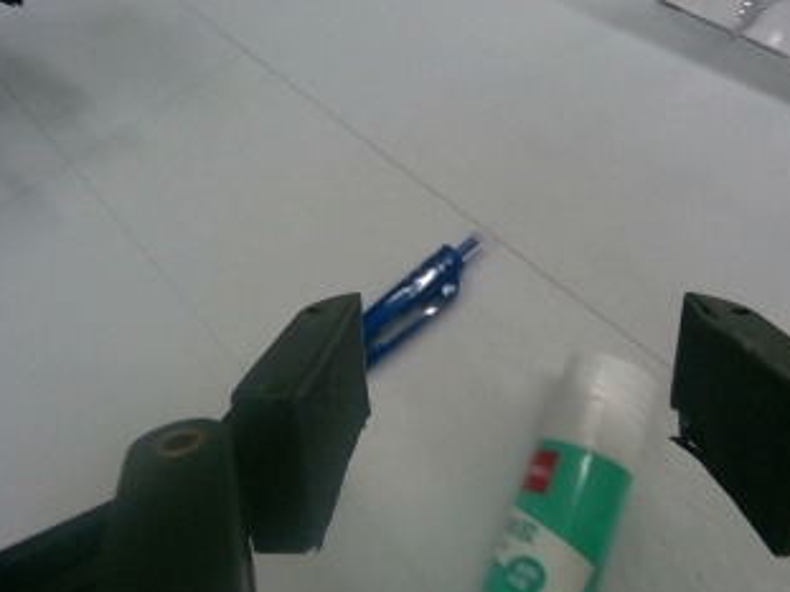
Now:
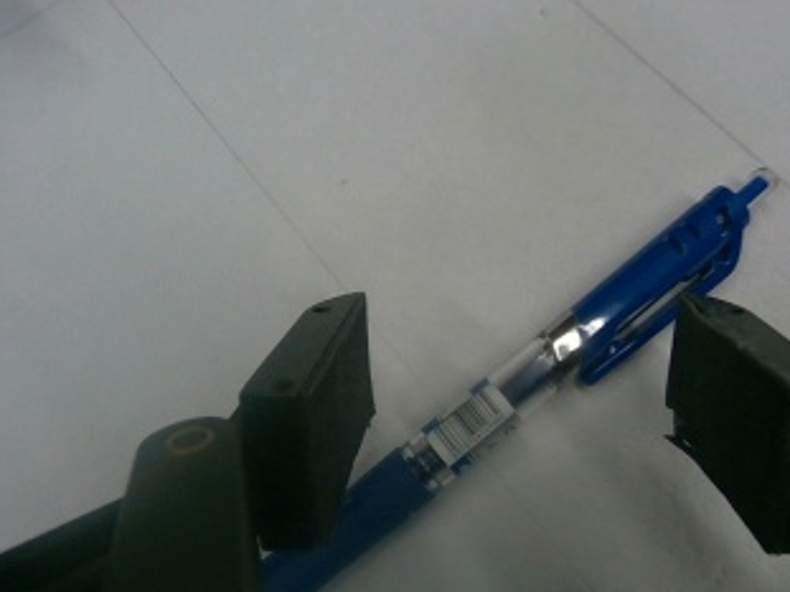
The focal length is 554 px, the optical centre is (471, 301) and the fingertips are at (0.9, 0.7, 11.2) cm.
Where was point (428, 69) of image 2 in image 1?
[278, 197]
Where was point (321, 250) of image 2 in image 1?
[210, 323]
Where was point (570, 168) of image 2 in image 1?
[363, 246]
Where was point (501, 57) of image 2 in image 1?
[325, 184]
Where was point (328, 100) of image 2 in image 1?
[215, 222]
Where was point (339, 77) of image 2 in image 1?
[222, 207]
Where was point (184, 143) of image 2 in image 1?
[120, 260]
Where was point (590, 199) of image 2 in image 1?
[375, 264]
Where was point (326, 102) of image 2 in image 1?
[213, 224]
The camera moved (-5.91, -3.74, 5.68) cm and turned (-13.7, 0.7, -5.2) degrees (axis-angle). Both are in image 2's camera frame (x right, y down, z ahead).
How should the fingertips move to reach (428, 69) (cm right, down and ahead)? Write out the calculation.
Same point in image 1: (278, 197)
Lens distortion: small
Without the rotation = (278, 197) rotated by (13.7, -0.7, 5.2) degrees = (271, 30)
Shift in x = 271 - 428 = -157 px
Pixels from centre = 271 - 471 = -200 px
Depth = (focal length × move right - pixels from centre × move ahead) / shift = (554 × (-5.91) - (-200) × 5.68) / (-157) = (-3274.14 - (-1136)) / (-157) = -2138.14 / (-157) = 13.6 cm
Right of the camera = (x - centre x) × depth / focal length = (428 - 471) × 13.6 / 554 = -1.1 cm
Down from the camera = (y - centre y) × depth / focal length = (69 - 301) × 13.6 / 554 = -5.7 cm
Offset = (right, down, depth) - fingertips = (-1.1, -5.7, 13.6) - (0.9, 0.7, 11.2) = (-2.0, -6.4, 2.4) cm
Would the fingertips close on that exact spot? no
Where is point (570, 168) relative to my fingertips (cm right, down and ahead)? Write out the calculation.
Same point in image 1: (363, 246)
Lens distortion: small
Without the rotation = (363, 246) rotated by (13.7, -0.7, 5.2) degrees = (362, 95)
Shift in x = 362 - 570 = -208 px
Pixels from centre = 362 - 471 = -109 px
Depth = (focal length × move right - pixels from centre × move ahead) / shift = (554 × (-5.91) - (-109) × 5.68) / (-208) = (-3274.14 - (-619.12)) / (-208) = -2655.02 / (-208) = 12.8 cm
Right of the camera = (x - centre x) × depth / focal length = (570 - 471) × 12.8 / 554 = 2.3 cm
Down from the camera = (y - centre y) × depth / focal length = (168 - 301) × 12.8 / 554 = -3.1 cm
Offset = (right, down, depth) - fingertips = (2.3, -3.1, 12.8) - (0.9, 0.7, 11.2) = (1.4, -3.8, 1.6) cm
Would the fingertips close on that exact spot? no
